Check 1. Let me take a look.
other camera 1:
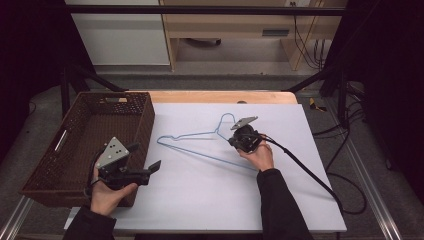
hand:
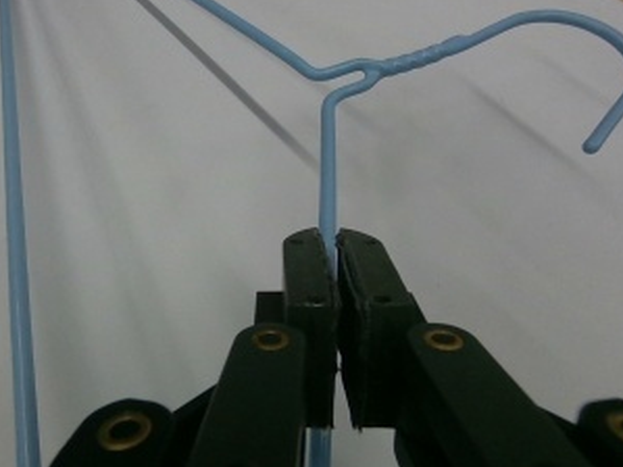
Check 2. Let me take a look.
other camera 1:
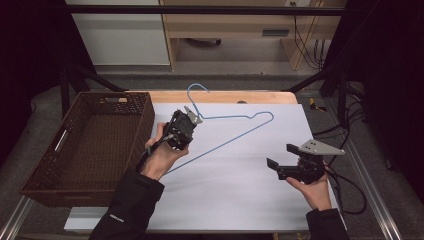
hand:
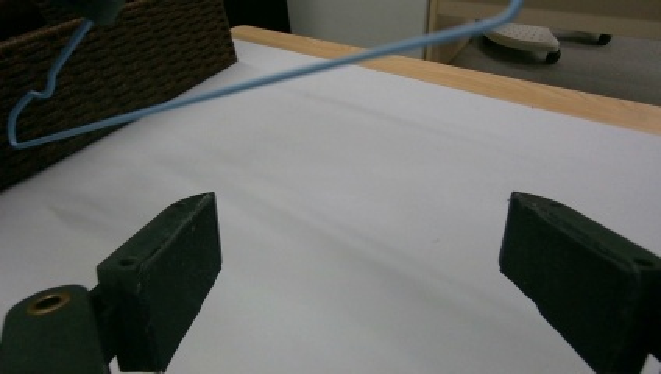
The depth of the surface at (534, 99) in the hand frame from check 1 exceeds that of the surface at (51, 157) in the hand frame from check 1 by 3 centimetres.
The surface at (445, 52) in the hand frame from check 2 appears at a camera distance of 161 centimetres.
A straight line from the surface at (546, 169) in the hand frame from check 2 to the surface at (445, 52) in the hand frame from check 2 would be 149 centimetres long.
